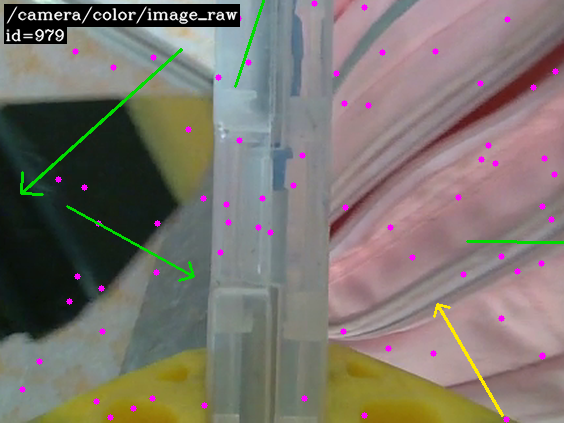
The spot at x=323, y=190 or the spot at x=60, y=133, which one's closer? spot at x=323, y=190
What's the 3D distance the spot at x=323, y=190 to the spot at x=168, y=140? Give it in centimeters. 8.4
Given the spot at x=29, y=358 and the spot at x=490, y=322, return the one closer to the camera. spot at x=490, y=322
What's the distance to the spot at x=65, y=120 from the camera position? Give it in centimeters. 13.5
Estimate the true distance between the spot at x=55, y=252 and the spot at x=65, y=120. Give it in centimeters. 3.8
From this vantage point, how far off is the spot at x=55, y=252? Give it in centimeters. 14.4
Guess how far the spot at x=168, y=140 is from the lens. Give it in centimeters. 14.7
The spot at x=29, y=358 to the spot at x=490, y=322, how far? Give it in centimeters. 70.1
